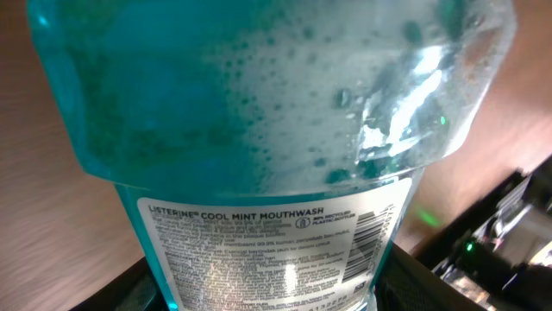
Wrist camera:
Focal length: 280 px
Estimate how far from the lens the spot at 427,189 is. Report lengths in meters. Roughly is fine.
I'd say 0.35 m.
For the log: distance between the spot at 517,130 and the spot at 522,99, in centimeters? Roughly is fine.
It comes to 7 cm.
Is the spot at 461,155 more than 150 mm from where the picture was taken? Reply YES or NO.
YES.
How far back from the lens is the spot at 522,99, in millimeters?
Roughly 372 mm from the viewpoint.
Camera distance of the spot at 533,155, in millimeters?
The camera is 527 mm from the spot at 533,155.
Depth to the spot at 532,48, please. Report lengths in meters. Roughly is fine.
It's 0.32 m away.
